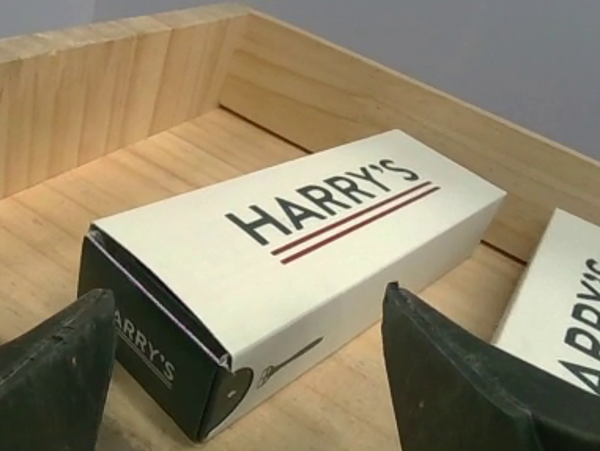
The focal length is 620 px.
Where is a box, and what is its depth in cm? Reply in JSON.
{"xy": [244, 276], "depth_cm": 16.2}
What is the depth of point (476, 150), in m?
0.272
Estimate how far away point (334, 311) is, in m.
0.176
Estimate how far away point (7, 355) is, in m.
0.099
